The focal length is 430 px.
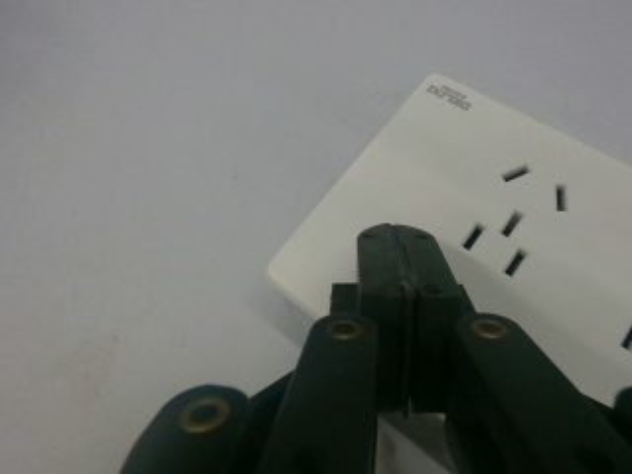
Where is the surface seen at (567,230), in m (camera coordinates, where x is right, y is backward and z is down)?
(0.066, -0.106, -0.002)

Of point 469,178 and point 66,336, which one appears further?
point 66,336

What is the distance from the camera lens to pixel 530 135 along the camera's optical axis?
0.387ft

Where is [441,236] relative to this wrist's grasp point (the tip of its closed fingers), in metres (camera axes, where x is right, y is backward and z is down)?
(0.015, -0.002, -0.007)

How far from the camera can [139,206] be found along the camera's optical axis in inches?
6.64

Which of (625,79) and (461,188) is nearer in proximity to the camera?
(461,188)

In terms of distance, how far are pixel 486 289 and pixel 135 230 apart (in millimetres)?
126

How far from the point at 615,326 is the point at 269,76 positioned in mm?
151

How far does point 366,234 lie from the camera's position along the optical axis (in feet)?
0.351

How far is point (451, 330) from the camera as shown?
0.072m

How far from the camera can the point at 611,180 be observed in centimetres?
10.8

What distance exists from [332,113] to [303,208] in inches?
1.62

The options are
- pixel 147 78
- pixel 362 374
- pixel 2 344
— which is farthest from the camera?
pixel 147 78

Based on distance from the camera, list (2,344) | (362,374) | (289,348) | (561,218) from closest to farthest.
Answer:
(362,374)
(561,218)
(289,348)
(2,344)

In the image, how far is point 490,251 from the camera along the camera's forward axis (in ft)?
0.356

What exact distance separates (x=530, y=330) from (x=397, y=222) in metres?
0.043

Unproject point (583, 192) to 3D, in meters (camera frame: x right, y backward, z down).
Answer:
(0.072, -0.109, -0.012)

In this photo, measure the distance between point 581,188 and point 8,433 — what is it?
18.9 cm

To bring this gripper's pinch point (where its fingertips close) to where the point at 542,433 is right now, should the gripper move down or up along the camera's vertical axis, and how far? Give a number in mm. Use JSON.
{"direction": "down", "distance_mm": 17}

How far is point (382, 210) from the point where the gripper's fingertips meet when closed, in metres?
0.016

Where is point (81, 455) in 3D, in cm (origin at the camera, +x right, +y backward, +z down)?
(-7.1, -13.8, 6.7)

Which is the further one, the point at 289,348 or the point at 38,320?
the point at 38,320

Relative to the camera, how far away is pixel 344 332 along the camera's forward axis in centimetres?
7.1

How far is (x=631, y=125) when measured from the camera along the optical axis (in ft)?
0.452

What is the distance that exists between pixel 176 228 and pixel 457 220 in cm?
10.1

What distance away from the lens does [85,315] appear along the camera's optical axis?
6.14 inches

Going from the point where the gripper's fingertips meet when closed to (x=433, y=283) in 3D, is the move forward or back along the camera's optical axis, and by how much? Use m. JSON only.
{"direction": "back", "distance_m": 0.035}
